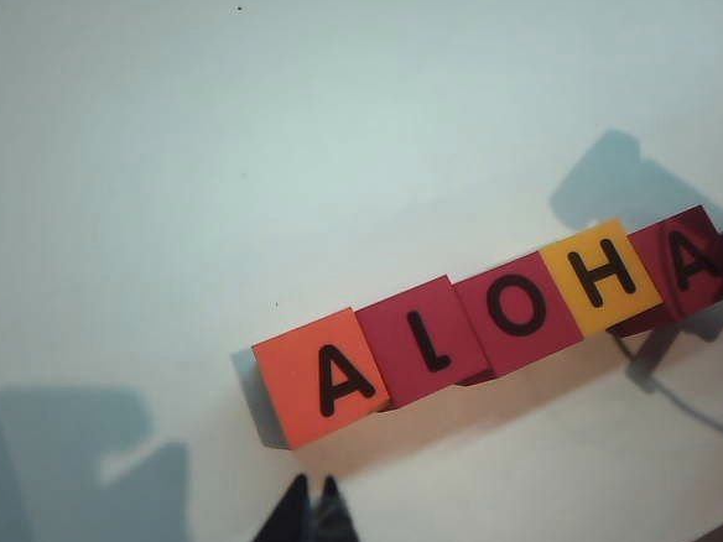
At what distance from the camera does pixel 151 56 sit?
362mm

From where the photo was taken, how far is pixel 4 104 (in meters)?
0.341

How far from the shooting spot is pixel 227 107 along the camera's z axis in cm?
35.8

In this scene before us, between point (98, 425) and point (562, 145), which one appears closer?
point (98, 425)

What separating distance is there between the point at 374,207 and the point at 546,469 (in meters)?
0.182

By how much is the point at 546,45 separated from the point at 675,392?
249 millimetres

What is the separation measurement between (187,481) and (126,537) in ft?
0.123

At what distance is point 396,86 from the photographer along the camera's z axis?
0.377 metres

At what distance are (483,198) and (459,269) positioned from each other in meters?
0.051

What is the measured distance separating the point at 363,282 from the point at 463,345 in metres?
0.082

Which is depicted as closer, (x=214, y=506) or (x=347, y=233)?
(x=214, y=506)

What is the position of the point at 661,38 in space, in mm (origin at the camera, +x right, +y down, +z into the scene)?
(221, -171, 413)

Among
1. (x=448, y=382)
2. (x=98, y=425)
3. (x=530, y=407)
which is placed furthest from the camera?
(x=530, y=407)

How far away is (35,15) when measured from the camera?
36.1 cm

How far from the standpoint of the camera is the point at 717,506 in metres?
0.319

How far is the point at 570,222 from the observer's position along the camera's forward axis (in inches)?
14.22

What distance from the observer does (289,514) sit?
8.5 cm

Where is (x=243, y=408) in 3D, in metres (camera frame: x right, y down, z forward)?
(-0.064, 0.075, 0.306)

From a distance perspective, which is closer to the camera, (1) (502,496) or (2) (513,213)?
(1) (502,496)

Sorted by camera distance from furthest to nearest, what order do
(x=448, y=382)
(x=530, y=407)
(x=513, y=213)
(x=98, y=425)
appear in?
(x=513, y=213), (x=530, y=407), (x=98, y=425), (x=448, y=382)

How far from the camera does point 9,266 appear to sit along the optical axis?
12.37 inches

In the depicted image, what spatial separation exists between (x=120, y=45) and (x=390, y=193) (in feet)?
0.644

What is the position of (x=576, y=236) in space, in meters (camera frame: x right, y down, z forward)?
(0.116, -0.018, 0.302)
